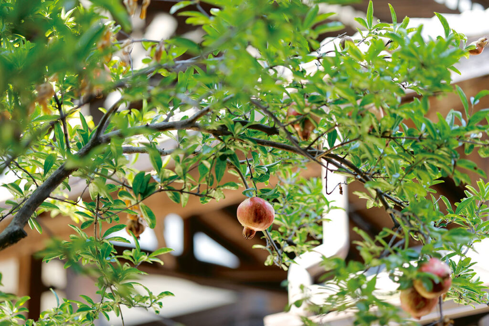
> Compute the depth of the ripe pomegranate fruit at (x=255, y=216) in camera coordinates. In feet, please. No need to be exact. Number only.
5
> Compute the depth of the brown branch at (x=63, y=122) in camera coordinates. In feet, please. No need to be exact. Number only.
4
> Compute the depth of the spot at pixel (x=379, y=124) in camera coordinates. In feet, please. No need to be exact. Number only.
4
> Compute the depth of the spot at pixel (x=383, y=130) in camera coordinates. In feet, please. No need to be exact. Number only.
4
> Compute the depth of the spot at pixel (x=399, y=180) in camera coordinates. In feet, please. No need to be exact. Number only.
4
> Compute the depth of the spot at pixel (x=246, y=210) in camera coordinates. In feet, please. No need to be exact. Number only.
5
